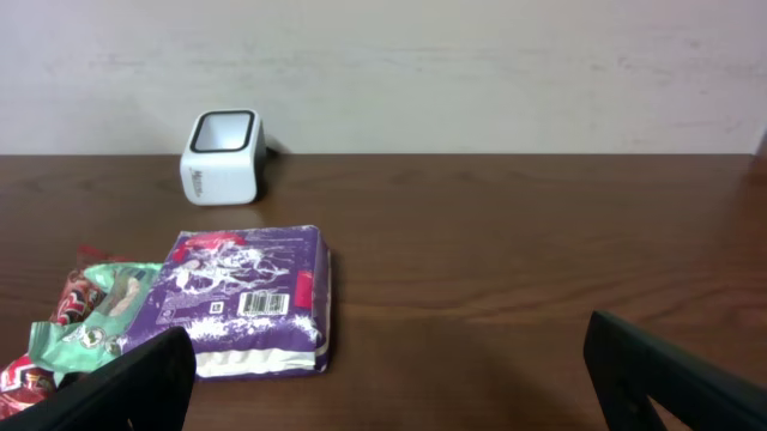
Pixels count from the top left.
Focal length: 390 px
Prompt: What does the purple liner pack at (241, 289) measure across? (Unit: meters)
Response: 0.126m.

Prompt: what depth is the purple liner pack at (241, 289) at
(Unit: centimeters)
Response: 26.4cm.

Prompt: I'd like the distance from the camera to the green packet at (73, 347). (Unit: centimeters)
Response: 24.8cm.

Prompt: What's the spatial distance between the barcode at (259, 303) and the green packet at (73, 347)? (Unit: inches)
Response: 4.8in.

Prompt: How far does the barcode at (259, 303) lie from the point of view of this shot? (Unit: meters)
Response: 0.255m.

